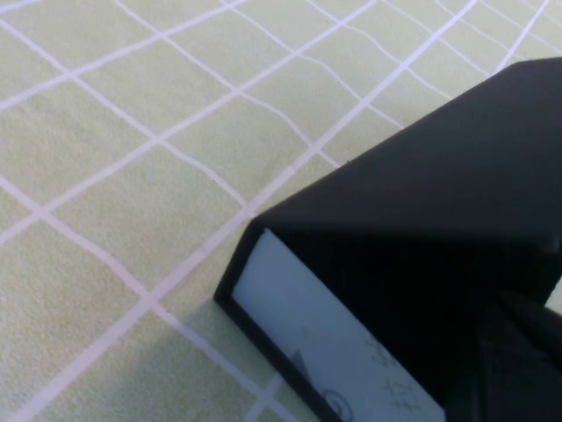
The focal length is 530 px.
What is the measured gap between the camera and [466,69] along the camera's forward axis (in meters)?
0.30

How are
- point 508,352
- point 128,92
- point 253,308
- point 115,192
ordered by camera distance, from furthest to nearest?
point 128,92, point 115,192, point 253,308, point 508,352

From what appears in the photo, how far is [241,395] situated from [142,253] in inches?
1.89

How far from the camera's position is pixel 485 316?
0.10 m

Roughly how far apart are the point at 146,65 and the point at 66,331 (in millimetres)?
115

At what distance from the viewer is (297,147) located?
0.20m

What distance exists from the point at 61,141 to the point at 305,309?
9.8cm

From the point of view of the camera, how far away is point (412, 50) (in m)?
0.29

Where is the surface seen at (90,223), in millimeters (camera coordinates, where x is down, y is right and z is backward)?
(1, -53, -151)

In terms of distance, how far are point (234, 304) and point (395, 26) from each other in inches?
8.54

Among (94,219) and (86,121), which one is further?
(86,121)

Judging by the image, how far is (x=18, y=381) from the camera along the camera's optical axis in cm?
12.0

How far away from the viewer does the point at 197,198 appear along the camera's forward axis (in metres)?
0.17

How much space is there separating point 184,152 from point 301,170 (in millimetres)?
44

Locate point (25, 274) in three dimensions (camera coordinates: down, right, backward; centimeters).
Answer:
(1.4, -6.4, -13.6)

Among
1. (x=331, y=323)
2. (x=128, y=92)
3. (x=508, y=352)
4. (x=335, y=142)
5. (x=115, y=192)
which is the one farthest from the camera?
(x=335, y=142)

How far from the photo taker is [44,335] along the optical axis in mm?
128

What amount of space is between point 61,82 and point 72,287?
8.3 centimetres

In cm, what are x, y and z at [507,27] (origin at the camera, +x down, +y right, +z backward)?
(-13.0, 15.6, -36.4)

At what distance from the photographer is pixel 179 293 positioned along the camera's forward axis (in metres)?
0.15

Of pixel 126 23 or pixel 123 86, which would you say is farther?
pixel 126 23

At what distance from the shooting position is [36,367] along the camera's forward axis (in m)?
0.12
